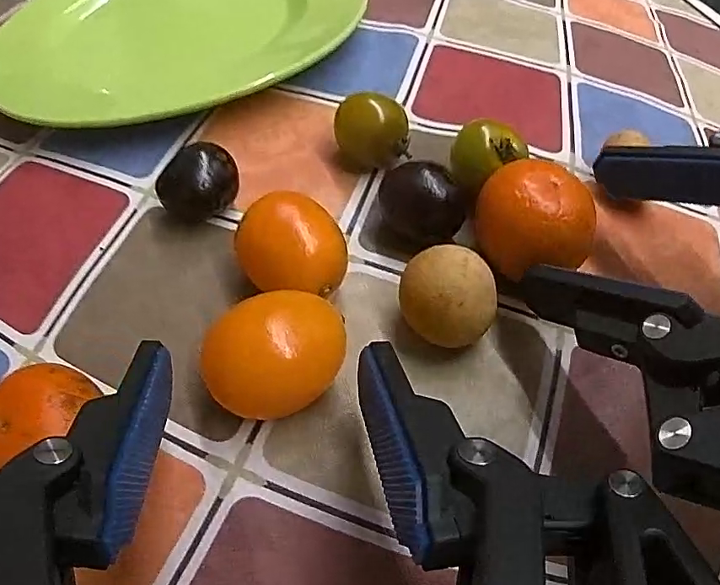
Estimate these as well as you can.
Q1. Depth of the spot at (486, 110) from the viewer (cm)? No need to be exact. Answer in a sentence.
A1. Its depth is about 22 cm.

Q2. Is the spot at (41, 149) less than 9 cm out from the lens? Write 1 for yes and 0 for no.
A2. 0

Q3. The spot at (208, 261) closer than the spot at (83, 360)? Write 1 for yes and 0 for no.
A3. 0

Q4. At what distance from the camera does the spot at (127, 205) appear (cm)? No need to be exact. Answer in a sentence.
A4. I'd estimate 18 cm.

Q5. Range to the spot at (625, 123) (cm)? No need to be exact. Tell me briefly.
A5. Maybe 22 cm.

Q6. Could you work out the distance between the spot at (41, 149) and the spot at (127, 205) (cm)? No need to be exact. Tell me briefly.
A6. Close to 6 cm.

